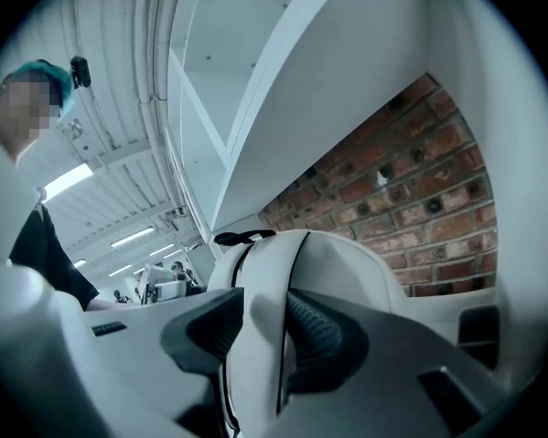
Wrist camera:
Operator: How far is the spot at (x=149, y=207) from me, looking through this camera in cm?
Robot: 255.5 centimeters
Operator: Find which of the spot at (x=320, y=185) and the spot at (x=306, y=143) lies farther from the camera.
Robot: the spot at (x=320, y=185)
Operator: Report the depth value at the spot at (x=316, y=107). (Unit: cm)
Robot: 13.0 centimeters
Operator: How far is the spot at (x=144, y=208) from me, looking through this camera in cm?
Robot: 245.2 centimeters
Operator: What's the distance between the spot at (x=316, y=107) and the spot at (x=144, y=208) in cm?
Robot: 383.3 centimeters
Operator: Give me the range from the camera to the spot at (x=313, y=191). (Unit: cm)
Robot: 45.7 centimeters
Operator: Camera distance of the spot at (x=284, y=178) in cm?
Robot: 35.0 centimeters
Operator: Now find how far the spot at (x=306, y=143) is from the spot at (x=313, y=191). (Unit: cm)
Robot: 26.0 centimeters
